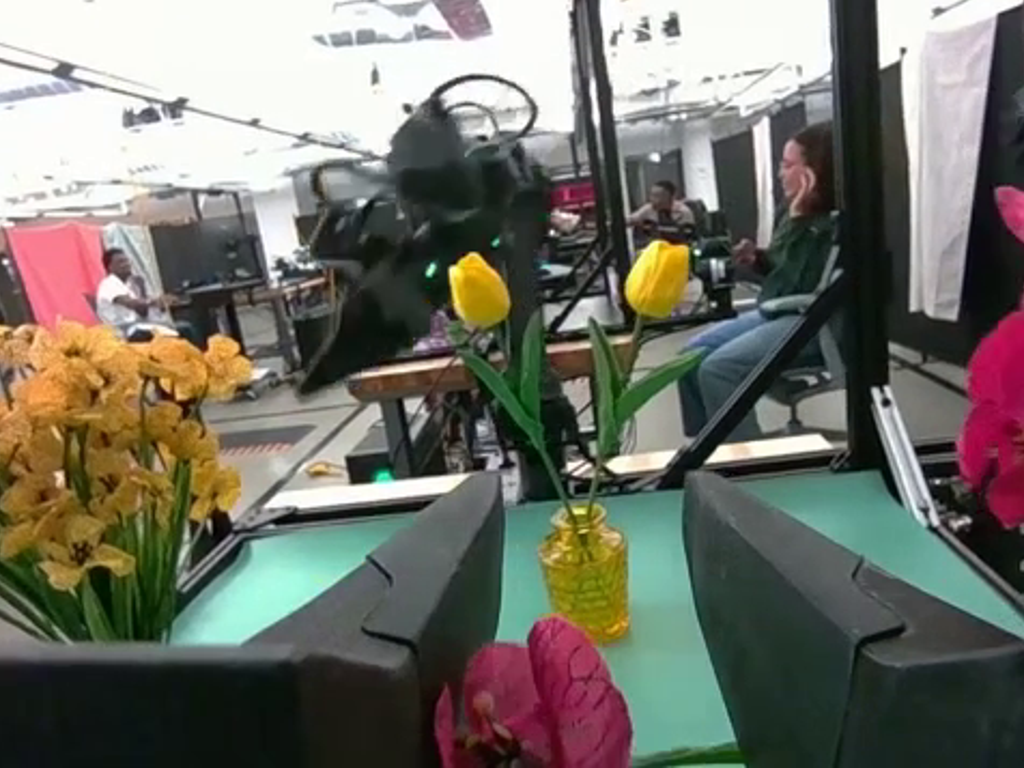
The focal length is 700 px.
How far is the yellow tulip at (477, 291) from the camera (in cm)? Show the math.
True span ≈ 3.7 cm
Edges: (454, 303), (500, 280)
Span in the image = √((500 − 454)² + (303 − 280)²) = 51 px
Distance from the camera = focal length × true span ÷ span in the image = 700 × 3.7 ÷ 51 = 50.8 cm
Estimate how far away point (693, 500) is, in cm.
9.7
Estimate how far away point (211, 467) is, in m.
0.40
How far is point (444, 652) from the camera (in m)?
0.06
